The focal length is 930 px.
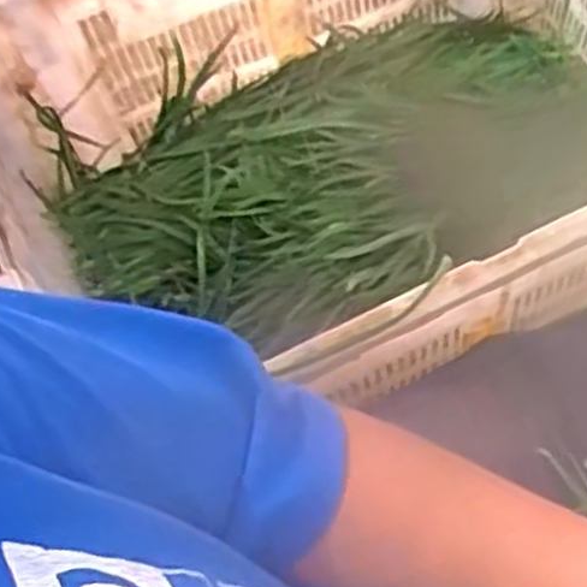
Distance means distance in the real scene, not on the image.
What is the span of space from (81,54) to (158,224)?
18.0 cm

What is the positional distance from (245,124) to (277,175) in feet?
0.28

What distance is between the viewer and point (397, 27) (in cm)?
106.6

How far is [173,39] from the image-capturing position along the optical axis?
974mm

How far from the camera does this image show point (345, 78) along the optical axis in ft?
3.38

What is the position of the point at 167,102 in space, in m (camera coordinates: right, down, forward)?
(-0.131, -0.204, 1.041)

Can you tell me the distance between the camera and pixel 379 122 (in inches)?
39.30

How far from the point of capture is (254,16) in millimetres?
970

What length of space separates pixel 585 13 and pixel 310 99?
32.1cm

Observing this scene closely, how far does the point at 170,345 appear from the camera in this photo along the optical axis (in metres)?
0.38

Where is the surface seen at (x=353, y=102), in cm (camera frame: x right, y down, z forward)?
(6.6, -20.5, 101.2)

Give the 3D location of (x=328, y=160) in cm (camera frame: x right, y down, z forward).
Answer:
(3.9, -13.6, 96.3)

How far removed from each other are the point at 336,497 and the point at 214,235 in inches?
24.21

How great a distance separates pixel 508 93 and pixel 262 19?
281mm

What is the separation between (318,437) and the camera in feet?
1.23

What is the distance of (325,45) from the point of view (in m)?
1.06

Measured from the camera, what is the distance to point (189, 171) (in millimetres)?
1009
